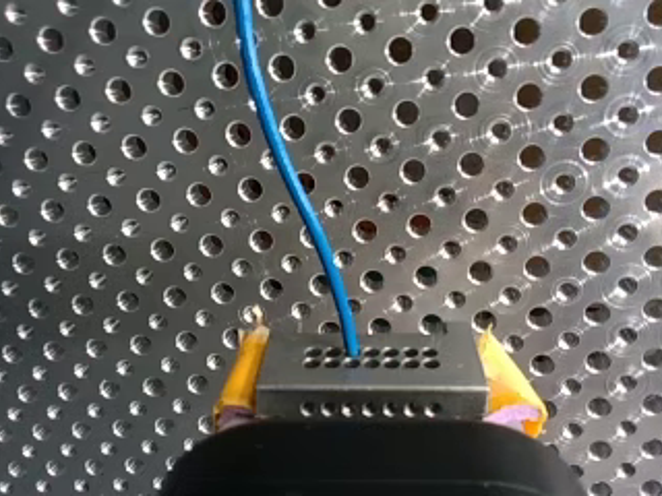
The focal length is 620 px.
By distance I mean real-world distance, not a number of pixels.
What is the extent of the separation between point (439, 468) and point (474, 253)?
155 millimetres

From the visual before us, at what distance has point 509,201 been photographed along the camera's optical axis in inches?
8.46

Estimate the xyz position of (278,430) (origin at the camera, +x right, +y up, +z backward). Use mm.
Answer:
(-7, -25, -83)

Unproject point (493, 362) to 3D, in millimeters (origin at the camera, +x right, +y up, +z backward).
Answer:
(32, -23, -120)

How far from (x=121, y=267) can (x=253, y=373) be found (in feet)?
0.483

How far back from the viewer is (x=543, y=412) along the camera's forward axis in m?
0.114

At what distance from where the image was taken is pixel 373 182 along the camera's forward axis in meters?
0.221

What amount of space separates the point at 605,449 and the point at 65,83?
247 millimetres

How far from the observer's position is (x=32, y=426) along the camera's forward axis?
0.941ft

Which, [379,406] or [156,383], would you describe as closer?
[379,406]

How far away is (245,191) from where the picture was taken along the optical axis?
9.17 inches

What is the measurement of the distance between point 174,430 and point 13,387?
7.4 cm

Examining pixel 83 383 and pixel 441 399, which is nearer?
pixel 441 399

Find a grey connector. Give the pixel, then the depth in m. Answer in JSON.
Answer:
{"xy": [371, 377], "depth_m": 0.112}

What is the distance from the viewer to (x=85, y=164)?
0.239 metres

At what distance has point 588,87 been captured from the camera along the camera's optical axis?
200 mm

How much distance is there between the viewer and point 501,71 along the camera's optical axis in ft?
0.665

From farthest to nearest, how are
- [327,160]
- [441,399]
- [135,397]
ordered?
[135,397]
[327,160]
[441,399]
